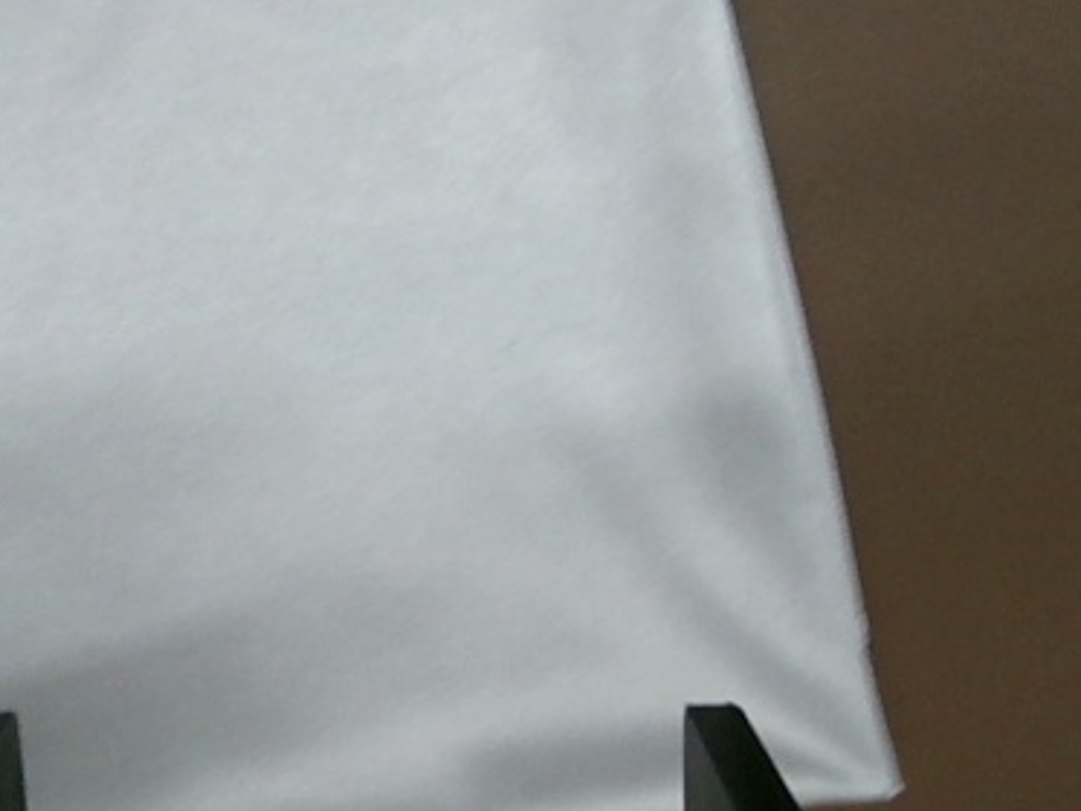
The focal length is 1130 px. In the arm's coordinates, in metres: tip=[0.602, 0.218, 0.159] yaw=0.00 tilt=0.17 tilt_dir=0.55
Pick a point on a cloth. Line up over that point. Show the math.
Cloth: pixel (143, 262)
Going straight down, the gripper lands at: (306, 510)
Error right in the image ≈ -0.043 m
Error up in the image ≈ 0.071 m
Image right, in the arm's axes = (cos(yaw), sin(yaw)) = (cos(0.00), sin(0.00)) = (1.000, 0.000)
Image up, in the arm's axes = (-sin(yaw), cos(yaw)) = (0.000, 1.000)
Move = error right · image right + error up · image up = -0.043 · (1.000, 0.000) + 0.071 · (0.000, 1.000) = (-0.043, 0.071) m
Target = tip + move = (0.602, 0.218) + (-0.043, 0.071) = (0.559, 0.289) m
Distance to move = √((-0.043)² + 0.071²) = 0.083 m
Lined up before moving (within 0.02 m)? 0.083 ≥ 0.02, so no
